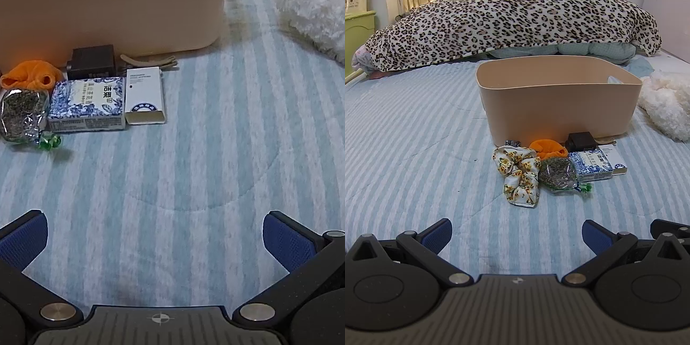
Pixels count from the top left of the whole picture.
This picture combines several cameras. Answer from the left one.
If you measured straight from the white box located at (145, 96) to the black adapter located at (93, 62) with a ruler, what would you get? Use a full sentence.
Going straight from the white box located at (145, 96) to the black adapter located at (93, 62) covers 59mm.
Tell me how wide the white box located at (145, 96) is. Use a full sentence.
A grasp on the white box located at (145, 96) requires a jaw opening of about 32mm.
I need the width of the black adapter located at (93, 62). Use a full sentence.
To grasp the black adapter located at (93, 62), the gripper must open about 43mm.
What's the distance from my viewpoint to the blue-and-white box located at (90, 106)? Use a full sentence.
The estimated depth of the blue-and-white box located at (90, 106) from the camera is 269mm.
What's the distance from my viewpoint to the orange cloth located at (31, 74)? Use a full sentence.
From the viewpoint of this photo, the orange cloth located at (31, 74) is 299mm away.
